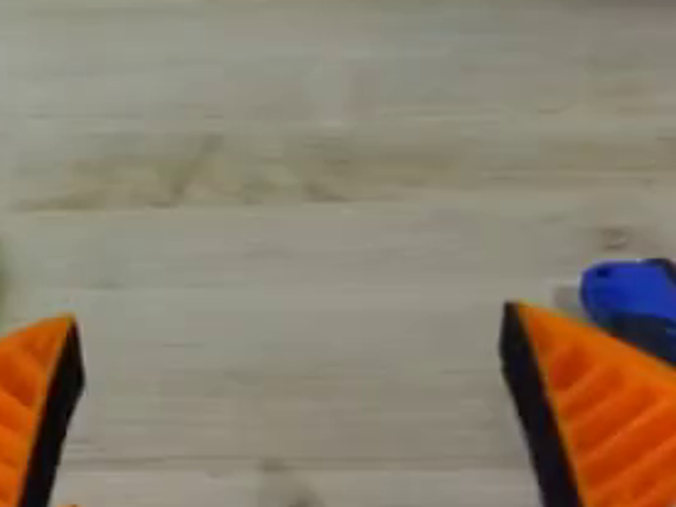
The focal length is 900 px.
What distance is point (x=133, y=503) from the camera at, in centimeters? 38.6 cm
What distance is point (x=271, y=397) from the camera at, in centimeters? 40.8 cm
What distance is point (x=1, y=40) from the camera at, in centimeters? 51.6 cm
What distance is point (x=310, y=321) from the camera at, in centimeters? 42.5 cm
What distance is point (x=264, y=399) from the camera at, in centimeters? 40.8 cm
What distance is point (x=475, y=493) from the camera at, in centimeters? 38.6 cm
